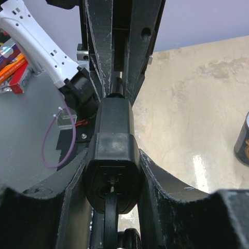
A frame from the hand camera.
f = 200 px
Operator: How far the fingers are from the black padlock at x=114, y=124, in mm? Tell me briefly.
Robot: About 48 mm.
